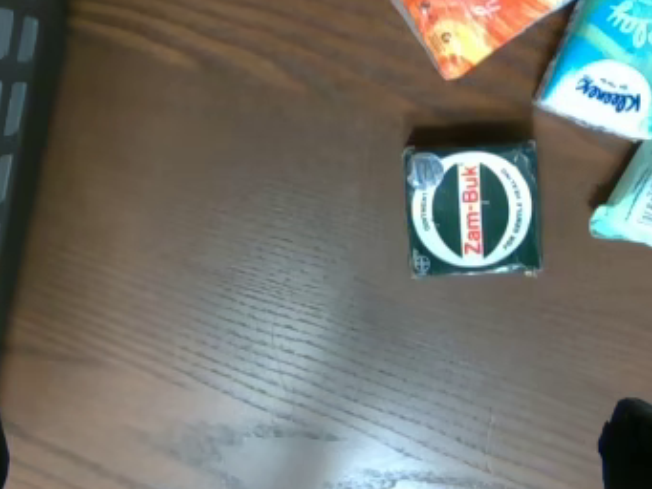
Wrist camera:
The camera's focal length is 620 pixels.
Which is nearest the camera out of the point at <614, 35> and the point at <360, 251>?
The point at <614, 35>.
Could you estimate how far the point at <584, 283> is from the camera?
0.323 meters.
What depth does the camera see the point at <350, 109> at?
0.320 meters.
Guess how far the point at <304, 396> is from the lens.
0.354 meters.
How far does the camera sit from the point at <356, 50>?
0.314 meters.
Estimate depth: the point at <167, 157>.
0.338 meters.
